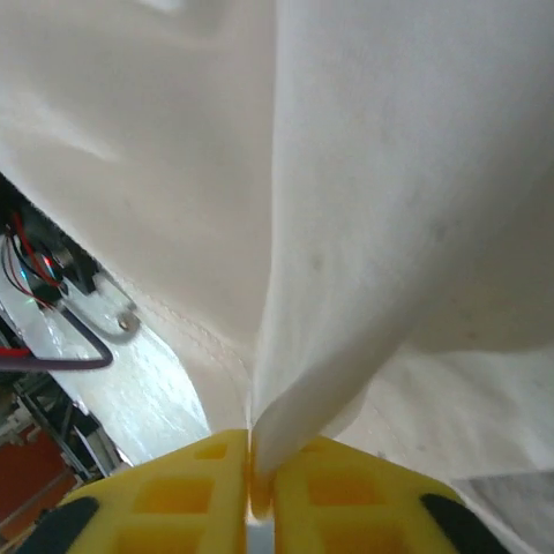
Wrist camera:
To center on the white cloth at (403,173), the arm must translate right.
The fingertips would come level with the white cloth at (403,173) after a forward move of 0.010 m.
